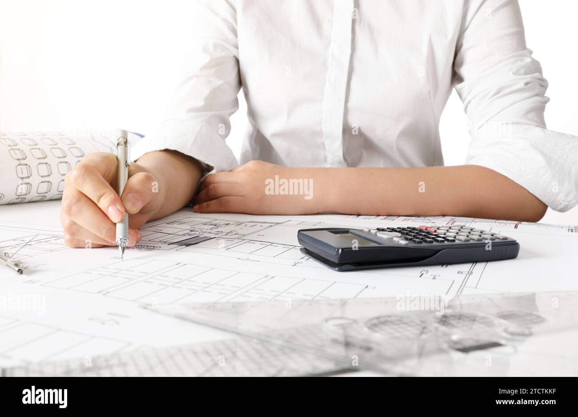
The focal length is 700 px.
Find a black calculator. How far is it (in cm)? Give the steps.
Pixel: (404, 247)
Edge pixels: (302, 247), (519, 245)
Apparent span = √((519 - 302)² + (247 - 245)²) = 217 px
True span ≈ 15.5 cm
Depth = focal length × true span / apparent span = 700 × 15.5 / 217 = 50.0 cm
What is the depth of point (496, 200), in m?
0.702
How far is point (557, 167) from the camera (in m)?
0.708
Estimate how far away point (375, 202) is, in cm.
69.4
